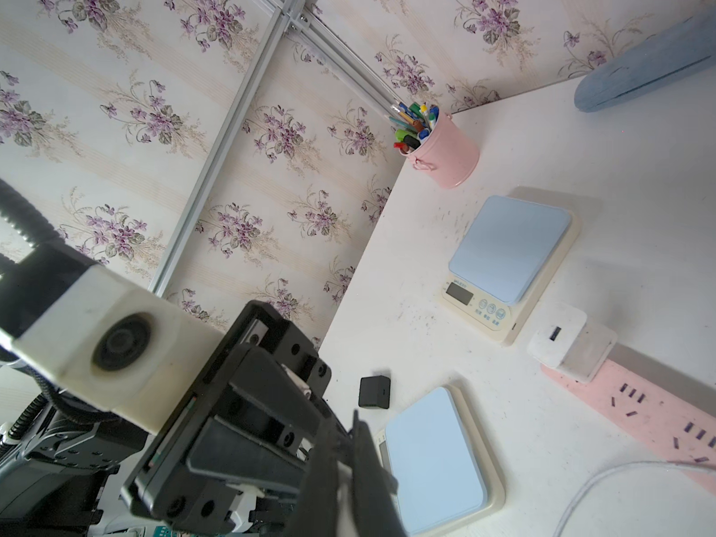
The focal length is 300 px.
does the spot at pixel (x=95, y=360) sit closer to the lens than the blue pouch at pixel (x=662, y=60) does

yes

Less than 10 inches between the lens and the spot at pixel (x=55, y=64)?

no

Relative to the camera, is the spot at pixel (x=228, y=499) nearer than the spot at pixel (x=603, y=445)?

yes

Which is closer: the spot at pixel (x=538, y=87), the spot at pixel (x=189, y=285)?

the spot at pixel (x=538, y=87)

Depth estimate for the spot at pixel (x=210, y=262), please.

about 26.1 inches

For the log: distance between the blue pouch at pixel (x=662, y=60) and the spot at pixel (x=603, y=445)?

about 15.2 inches

